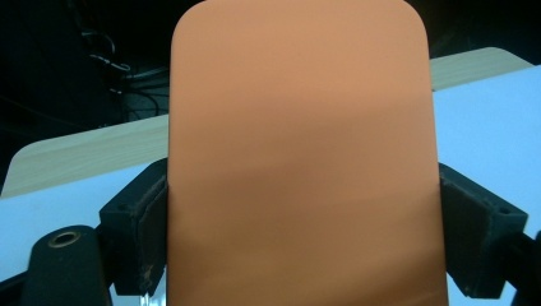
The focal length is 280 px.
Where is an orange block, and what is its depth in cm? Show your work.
Location: (299, 158)
Edge pixels: (169, 152), (435, 152)
Span in pixels = 435 - 169 = 266 px
Real span ≈ 7.4 cm
Depth = focal length · real span / span in pixels = 280 · 7.4 / 266 = 7.8 cm
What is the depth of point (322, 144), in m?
0.077
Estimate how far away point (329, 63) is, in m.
0.079
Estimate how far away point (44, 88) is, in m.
1.027
